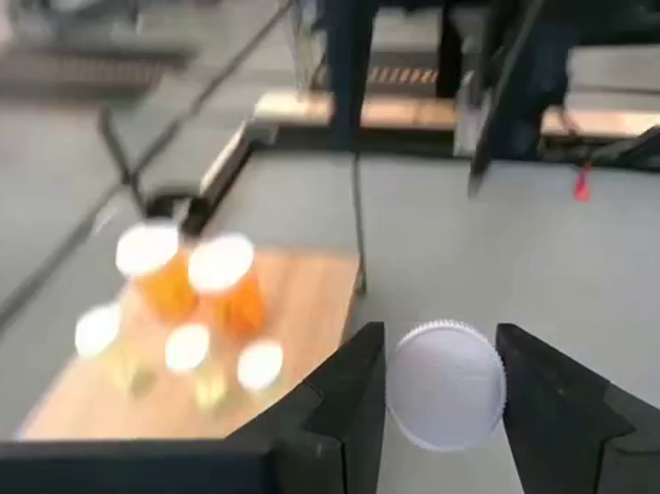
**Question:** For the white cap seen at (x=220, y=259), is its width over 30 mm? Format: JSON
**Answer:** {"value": true}

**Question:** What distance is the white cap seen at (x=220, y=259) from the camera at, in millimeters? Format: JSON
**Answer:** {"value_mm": 337}

